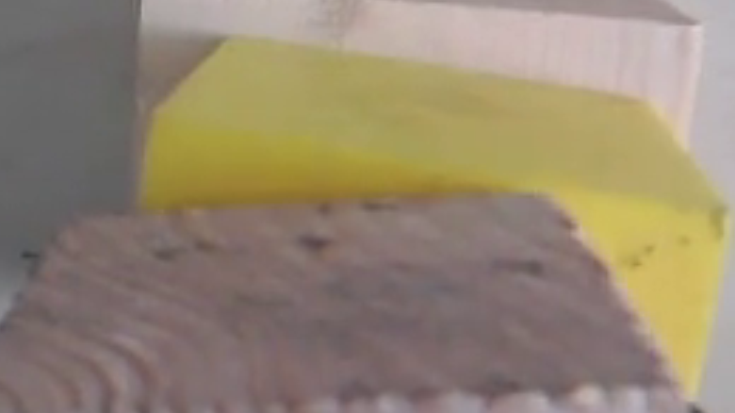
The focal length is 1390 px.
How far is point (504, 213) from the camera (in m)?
0.127
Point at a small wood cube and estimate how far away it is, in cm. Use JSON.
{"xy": [541, 21], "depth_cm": 19.8}
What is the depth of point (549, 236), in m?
0.120
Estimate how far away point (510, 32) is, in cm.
19.8
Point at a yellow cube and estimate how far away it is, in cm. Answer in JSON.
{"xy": [275, 120], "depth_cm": 15.4}
